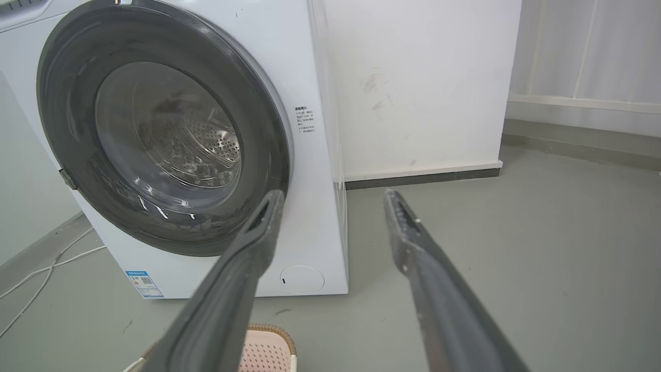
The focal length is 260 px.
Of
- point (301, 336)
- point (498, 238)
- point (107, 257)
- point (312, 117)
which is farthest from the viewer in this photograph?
point (107, 257)

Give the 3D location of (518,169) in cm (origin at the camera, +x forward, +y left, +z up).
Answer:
(117.8, -88.6, 6.5)

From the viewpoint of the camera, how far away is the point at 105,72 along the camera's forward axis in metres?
0.435

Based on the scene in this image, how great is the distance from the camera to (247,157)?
46.9cm

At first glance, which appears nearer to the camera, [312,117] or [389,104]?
[312,117]

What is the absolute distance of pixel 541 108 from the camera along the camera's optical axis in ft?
4.552

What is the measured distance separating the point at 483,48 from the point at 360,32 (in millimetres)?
447

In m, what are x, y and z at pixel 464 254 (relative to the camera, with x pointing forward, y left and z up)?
(0.774, -0.413, -0.218)

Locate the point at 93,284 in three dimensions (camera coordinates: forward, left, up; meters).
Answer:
(0.894, 0.859, -0.371)

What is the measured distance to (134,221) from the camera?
567 millimetres

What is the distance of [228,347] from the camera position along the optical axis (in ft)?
0.216

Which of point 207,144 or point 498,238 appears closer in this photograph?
point 207,144

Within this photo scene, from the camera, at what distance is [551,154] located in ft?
4.137

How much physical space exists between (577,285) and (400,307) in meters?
0.449

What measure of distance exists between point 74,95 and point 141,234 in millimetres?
311

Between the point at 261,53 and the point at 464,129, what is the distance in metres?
0.941

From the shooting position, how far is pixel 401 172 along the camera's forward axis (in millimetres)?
1172

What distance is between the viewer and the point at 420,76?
97.8cm

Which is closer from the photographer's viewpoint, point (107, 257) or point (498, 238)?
point (498, 238)

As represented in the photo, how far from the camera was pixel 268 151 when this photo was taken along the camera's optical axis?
44.2 cm

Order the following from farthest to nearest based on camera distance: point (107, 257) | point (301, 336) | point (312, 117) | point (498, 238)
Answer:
point (107, 257)
point (498, 238)
point (301, 336)
point (312, 117)

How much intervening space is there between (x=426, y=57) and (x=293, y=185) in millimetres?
768

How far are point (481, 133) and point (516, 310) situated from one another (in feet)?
2.378
